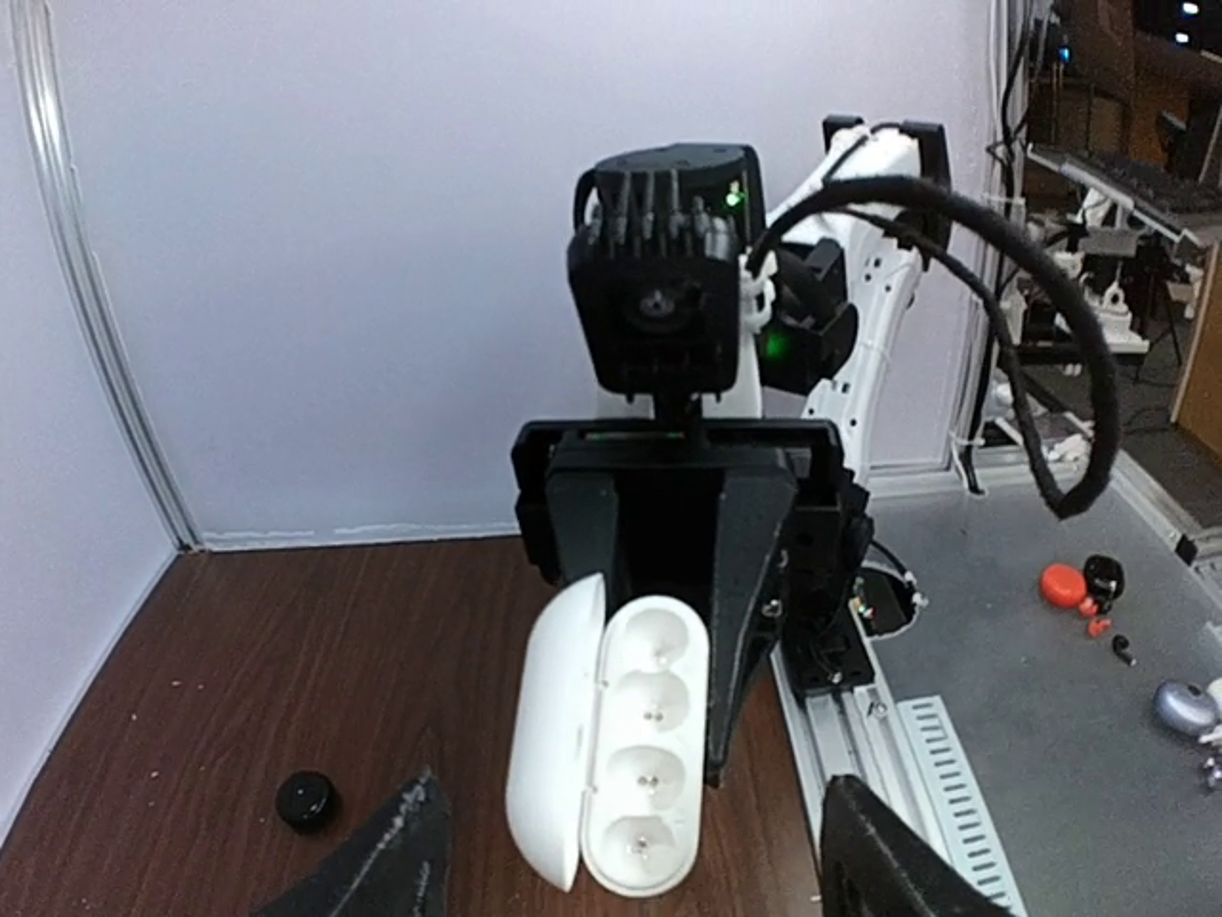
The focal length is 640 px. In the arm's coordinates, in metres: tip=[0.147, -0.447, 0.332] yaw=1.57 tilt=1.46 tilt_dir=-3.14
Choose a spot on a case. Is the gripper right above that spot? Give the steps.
Case: pixel (604, 791)
Going straight down, the gripper lands at: (648, 883)
Offset right in the picture: about -0.008 m
Offset up in the picture: about 0.015 m
Picture right, in the arm's axes = (cos(yaw), sin(yaw)) = (cos(1.57), sin(1.57)) = (0.001, 1.000)
Picture up, in the arm's axes = (-sin(yaw), cos(yaw)) = (-1.000, 0.001)
Move = offset right * picture right + offset up * picture up = -0.008 * (0.001, 1.000) + 0.015 * (-1.000, 0.001) = (-0.015, -0.008) m
New position = tip + move = (0.147, -0.447) + (-0.015, -0.008) = (0.132, -0.455) m
Length of the move = sqrt((-0.015)^2 + (-0.008)^2) = 0.017 m
Lined up (within 0.02 m)? 0.017 < 0.02, so yes
